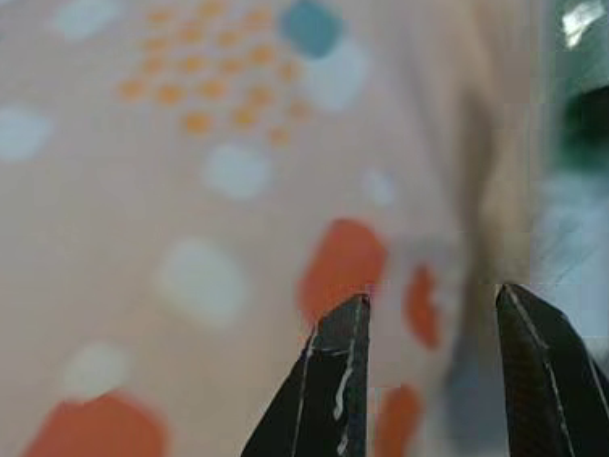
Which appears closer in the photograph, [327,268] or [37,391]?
[37,391]

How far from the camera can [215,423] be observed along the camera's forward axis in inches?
5.18

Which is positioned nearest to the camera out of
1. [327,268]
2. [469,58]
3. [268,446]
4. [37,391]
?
[268,446]

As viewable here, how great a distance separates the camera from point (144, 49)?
18.5 centimetres

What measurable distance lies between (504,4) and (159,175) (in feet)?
0.616

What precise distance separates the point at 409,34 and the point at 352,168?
0.071 meters

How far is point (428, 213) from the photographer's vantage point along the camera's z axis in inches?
7.44

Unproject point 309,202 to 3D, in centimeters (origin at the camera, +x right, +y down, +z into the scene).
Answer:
(0.2, -0.7, 16.7)

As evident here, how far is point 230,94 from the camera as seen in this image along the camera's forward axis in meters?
0.179

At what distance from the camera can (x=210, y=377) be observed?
13.6 cm

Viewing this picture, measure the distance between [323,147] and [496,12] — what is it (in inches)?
5.23

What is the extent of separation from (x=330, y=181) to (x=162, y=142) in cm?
4.3

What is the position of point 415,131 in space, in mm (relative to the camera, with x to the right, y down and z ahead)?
(35, -30, 202)

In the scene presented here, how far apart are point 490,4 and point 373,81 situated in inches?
3.77

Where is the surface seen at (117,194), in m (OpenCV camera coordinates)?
(-0.041, -0.008, 0.154)

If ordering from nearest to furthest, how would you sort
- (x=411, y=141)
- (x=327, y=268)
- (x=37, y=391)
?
(x=37, y=391), (x=327, y=268), (x=411, y=141)

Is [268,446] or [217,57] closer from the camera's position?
[268,446]

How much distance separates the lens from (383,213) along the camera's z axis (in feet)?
0.583

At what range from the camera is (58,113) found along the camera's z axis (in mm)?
167

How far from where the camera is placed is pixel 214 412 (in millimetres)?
132

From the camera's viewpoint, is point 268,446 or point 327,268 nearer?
point 268,446

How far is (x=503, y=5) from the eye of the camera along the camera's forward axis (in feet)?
0.899

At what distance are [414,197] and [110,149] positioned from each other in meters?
0.082
